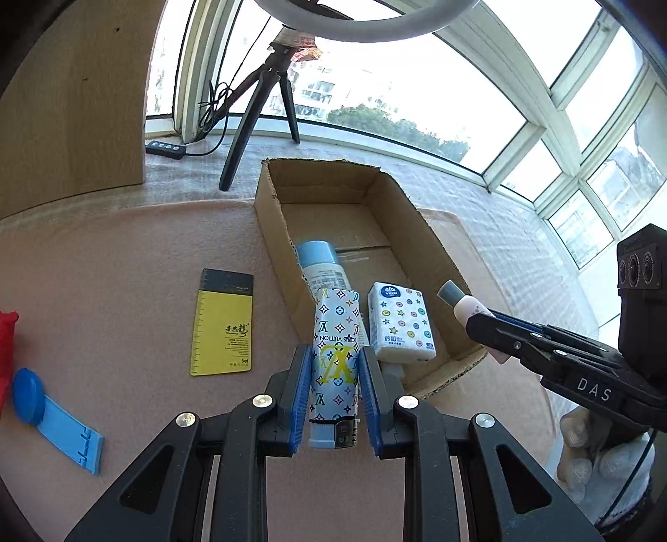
> From the camera's point of view, is the spot at pixel (459, 130) or the spot at pixel (327, 406) farther away?
the spot at pixel (459, 130)
> How far off is the spot at pixel (132, 272) from whoever took this picture?
8.0 inches
> how far away is the spot at pixel (413, 168) from the camera in this shot
23.4 inches
> Is the spot at pixel (523, 122) further back in the scene than the spot at pixel (225, 337)? (yes/no)
yes
> I'm wondering how far the spot at pixel (327, 406) is from the spot at pixel (225, 337).
5.8 inches
